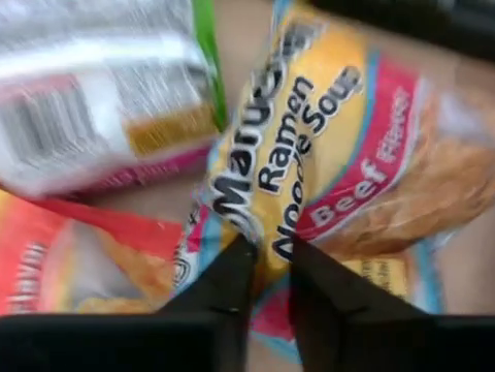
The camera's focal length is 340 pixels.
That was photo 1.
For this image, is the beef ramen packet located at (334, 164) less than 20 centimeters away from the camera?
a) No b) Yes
b) Yes
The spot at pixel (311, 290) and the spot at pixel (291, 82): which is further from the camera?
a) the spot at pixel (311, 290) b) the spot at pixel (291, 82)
b) the spot at pixel (291, 82)
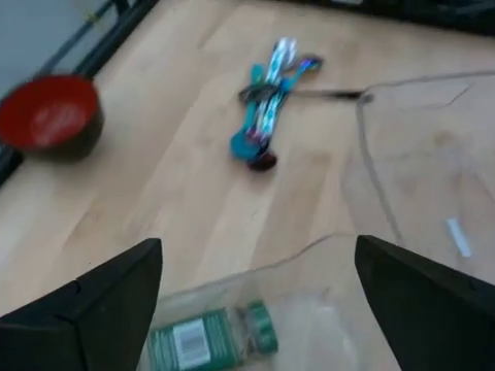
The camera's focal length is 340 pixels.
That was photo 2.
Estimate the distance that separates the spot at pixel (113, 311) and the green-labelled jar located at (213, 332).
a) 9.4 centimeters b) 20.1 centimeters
b) 20.1 centimeters
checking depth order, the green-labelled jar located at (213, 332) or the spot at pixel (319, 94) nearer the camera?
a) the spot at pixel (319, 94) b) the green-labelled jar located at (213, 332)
b) the green-labelled jar located at (213, 332)
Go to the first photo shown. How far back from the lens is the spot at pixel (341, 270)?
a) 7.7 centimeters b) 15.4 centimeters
a) 7.7 centimeters
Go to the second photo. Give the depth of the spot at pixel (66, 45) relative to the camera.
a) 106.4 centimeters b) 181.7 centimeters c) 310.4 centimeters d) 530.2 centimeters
b) 181.7 centimeters
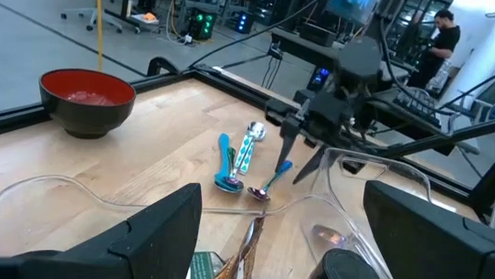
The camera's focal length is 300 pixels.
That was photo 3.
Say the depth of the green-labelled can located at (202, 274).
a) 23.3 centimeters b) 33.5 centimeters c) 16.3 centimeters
a) 23.3 centimeters
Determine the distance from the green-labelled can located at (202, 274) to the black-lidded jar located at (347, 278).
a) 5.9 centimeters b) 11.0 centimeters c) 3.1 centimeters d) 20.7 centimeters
b) 11.0 centimeters
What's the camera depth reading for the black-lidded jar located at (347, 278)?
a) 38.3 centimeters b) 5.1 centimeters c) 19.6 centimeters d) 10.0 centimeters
c) 19.6 centimeters
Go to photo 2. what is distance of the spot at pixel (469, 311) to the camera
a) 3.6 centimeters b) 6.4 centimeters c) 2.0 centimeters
b) 6.4 centimeters
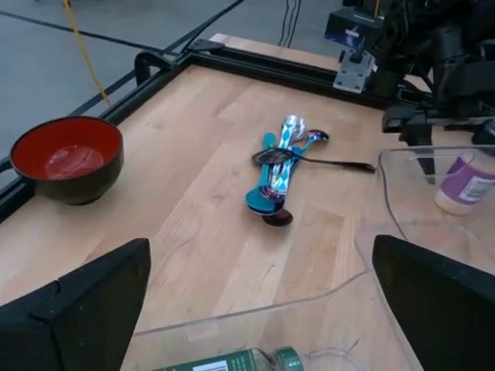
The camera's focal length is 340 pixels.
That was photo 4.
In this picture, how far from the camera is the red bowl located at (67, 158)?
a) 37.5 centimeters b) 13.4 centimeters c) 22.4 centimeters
a) 37.5 centimeters
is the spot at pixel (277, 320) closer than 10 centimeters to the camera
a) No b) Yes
a) No
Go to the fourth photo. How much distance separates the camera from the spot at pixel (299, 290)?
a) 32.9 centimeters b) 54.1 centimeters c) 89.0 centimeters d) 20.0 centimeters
a) 32.9 centimeters
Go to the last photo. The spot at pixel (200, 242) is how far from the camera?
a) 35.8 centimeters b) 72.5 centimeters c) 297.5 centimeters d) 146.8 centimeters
a) 35.8 centimeters
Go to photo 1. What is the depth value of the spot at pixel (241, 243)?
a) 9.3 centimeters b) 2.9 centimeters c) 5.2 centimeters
a) 9.3 centimeters
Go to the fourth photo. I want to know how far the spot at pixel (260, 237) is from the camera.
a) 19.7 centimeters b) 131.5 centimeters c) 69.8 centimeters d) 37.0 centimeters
d) 37.0 centimeters
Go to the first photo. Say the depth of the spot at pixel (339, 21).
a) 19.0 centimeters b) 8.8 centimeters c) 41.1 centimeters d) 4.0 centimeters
a) 19.0 centimeters
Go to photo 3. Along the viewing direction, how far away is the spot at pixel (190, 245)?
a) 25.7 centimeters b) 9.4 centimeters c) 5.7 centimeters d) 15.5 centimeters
b) 9.4 centimeters
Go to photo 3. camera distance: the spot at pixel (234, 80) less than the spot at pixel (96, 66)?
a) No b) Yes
b) Yes
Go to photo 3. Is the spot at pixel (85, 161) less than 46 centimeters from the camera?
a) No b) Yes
b) Yes
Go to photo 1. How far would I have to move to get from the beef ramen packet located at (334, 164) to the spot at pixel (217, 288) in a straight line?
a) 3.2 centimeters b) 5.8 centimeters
b) 5.8 centimeters
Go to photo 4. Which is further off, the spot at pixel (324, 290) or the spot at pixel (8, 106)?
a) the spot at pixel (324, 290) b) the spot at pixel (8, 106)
b) the spot at pixel (8, 106)
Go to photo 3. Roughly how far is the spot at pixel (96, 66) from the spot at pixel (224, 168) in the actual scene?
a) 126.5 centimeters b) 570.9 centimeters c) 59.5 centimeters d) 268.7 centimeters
d) 268.7 centimeters
